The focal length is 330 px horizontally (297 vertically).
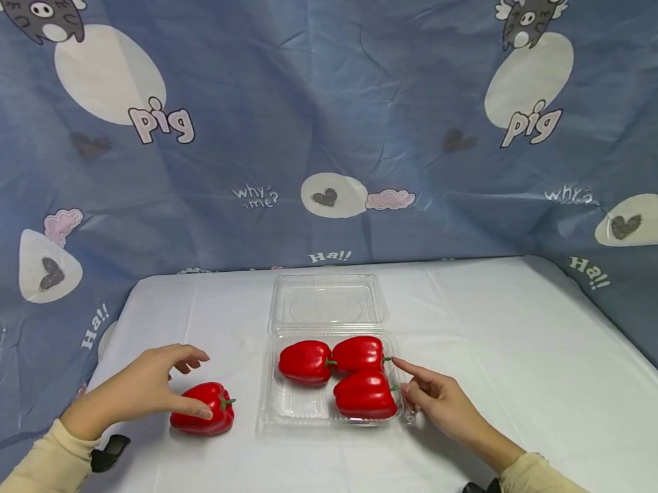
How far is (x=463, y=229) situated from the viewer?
0.746 metres

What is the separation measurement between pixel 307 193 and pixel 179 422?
17.84 inches

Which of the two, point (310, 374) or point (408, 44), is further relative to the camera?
point (310, 374)

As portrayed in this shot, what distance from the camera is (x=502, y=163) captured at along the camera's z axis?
62.7 cm

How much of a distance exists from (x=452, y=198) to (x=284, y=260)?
0.388 meters

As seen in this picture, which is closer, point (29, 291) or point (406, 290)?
point (29, 291)

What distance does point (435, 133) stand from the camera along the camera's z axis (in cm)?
56.1

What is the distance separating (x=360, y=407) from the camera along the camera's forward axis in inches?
19.09

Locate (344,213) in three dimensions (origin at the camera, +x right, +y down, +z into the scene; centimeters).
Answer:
(2.9, -7.2, 64.0)

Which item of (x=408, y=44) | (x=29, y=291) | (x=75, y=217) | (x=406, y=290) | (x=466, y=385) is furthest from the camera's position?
(x=406, y=290)

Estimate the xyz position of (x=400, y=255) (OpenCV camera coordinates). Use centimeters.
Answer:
(16.8, 2.3, 79.6)

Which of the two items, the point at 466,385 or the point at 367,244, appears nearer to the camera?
the point at 466,385

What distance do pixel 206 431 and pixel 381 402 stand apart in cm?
26.5

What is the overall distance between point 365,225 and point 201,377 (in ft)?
1.446

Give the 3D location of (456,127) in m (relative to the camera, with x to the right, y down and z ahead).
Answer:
(0.204, -0.213, 0.549)

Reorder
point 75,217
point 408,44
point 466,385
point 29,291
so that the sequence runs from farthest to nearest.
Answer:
point 466,385 → point 75,217 → point 408,44 → point 29,291

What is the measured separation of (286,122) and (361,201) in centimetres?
20.7

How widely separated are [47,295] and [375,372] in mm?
493

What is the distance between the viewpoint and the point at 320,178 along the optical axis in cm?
57.1

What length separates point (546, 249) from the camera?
2.677 ft

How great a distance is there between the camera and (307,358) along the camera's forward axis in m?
0.537

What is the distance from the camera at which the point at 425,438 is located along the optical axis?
515mm

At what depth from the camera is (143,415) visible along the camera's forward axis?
372 millimetres
